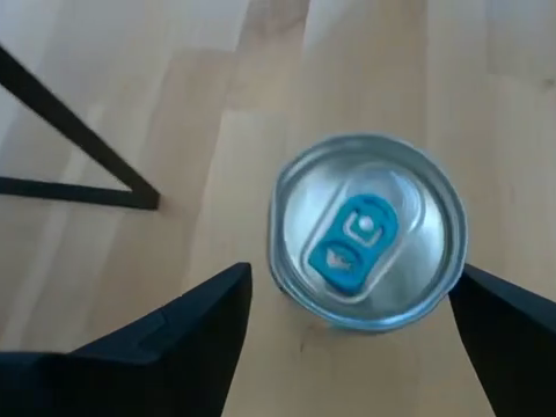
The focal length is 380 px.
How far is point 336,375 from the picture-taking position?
0.664 ft

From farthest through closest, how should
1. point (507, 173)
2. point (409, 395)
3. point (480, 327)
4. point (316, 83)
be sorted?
point (316, 83) → point (507, 173) → point (409, 395) → point (480, 327)

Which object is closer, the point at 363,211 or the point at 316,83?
the point at 363,211

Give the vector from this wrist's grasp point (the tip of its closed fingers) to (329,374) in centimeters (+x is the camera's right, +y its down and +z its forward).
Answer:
(0.8, 7.1, 9.5)

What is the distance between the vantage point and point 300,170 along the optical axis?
0.098 meters

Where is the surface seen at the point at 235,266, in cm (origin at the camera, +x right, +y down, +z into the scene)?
(-1.1, 1.6, 10.3)

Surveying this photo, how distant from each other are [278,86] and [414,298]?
8.50 inches

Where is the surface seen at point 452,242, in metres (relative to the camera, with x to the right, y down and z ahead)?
(0.043, 0.008, 0.089)

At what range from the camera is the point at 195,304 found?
7.8 centimetres

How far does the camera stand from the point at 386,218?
0.296ft

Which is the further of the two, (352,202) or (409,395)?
(409,395)

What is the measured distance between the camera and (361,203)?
0.092 metres

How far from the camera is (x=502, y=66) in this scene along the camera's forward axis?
0.262 metres

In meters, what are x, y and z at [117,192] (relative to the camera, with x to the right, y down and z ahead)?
(-0.101, -0.010, 0.247)

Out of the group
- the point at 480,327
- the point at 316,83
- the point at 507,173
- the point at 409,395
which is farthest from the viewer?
the point at 316,83

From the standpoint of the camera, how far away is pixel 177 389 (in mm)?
64

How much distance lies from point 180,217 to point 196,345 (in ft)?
0.582

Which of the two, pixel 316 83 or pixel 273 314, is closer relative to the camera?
pixel 273 314

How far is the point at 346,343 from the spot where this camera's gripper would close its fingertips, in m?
0.116

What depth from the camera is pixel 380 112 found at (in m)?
0.256

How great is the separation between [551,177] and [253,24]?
9.47 inches

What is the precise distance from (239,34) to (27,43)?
0.157m

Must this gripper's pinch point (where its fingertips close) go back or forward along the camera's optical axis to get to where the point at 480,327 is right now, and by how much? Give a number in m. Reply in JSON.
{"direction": "back", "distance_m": 0.023}

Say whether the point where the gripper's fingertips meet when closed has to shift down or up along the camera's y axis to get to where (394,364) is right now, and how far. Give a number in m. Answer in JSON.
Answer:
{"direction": "down", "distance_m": 0.066}

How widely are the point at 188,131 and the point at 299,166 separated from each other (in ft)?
0.593

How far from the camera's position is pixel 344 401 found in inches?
7.79

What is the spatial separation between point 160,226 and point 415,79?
20.2 cm
